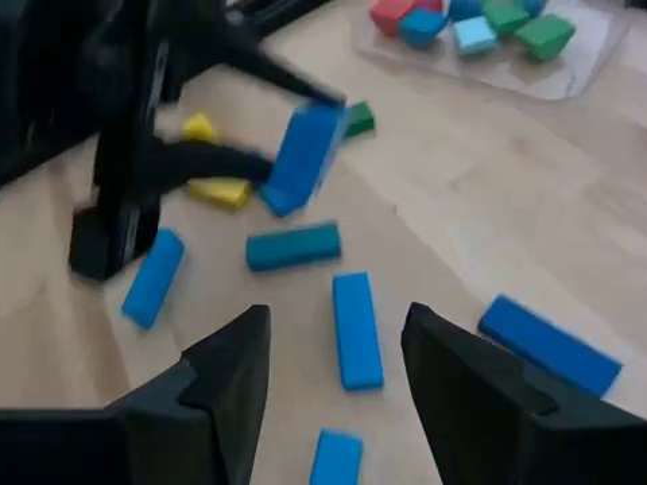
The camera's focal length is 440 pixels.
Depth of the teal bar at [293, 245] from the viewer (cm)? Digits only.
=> 32.8
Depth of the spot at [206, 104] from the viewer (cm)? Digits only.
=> 47.0
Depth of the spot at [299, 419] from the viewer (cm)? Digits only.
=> 27.2
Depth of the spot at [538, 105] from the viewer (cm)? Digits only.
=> 37.2
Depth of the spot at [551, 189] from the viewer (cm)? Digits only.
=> 32.6
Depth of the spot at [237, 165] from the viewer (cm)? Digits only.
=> 18.2
